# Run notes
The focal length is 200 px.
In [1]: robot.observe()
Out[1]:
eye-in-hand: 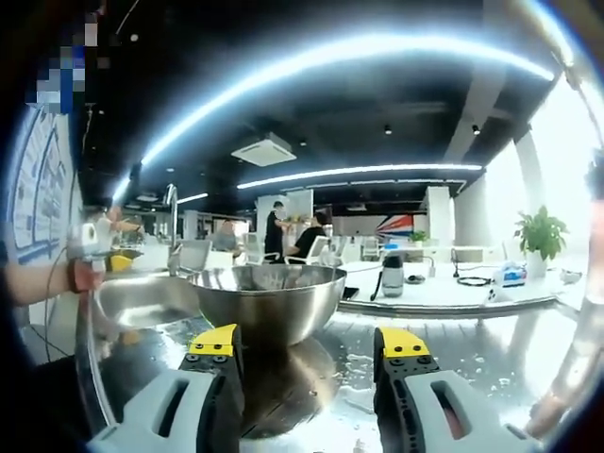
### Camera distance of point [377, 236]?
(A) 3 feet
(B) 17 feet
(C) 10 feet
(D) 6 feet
(B) 17 feet

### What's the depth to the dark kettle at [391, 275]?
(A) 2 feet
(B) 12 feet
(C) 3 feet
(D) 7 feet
(A) 2 feet

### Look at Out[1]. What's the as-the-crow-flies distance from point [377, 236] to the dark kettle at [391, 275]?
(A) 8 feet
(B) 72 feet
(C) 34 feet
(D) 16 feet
(D) 16 feet

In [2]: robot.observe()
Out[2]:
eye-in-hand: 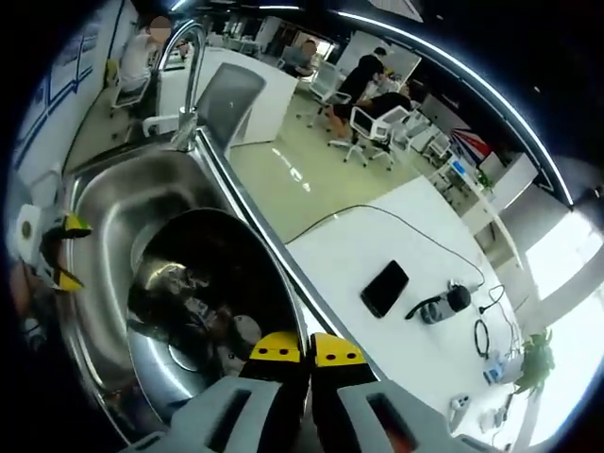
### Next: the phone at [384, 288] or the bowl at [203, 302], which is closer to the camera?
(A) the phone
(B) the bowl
(B) the bowl

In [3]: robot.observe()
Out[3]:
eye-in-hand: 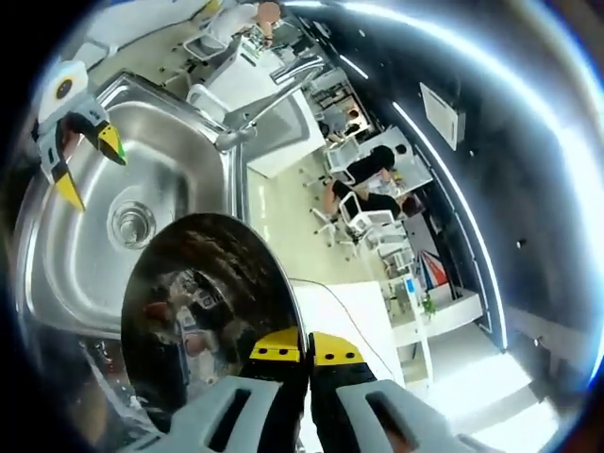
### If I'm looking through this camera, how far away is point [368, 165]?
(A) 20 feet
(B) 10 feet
(B) 10 feet

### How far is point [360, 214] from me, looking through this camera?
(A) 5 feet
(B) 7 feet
(B) 7 feet

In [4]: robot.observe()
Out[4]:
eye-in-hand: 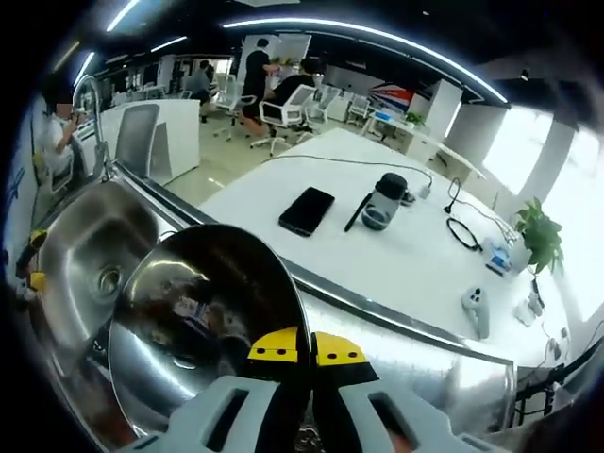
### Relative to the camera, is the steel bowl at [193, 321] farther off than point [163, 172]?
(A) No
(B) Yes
(A) No

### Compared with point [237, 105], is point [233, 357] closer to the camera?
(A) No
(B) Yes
(B) Yes

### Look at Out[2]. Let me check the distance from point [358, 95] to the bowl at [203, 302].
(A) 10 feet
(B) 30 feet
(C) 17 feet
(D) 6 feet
(A) 10 feet

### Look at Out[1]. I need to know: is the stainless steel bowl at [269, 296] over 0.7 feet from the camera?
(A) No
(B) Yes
(A) No

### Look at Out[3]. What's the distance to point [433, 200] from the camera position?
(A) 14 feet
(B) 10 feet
(A) 14 feet

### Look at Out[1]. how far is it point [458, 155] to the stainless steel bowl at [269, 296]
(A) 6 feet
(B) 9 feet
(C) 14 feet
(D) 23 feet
(C) 14 feet

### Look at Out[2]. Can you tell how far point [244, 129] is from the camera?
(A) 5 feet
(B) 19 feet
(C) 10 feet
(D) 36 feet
(A) 5 feet

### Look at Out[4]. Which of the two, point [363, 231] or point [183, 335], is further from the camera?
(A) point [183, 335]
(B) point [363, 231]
(B) point [363, 231]

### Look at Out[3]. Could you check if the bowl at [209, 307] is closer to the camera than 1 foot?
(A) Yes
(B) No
(A) Yes

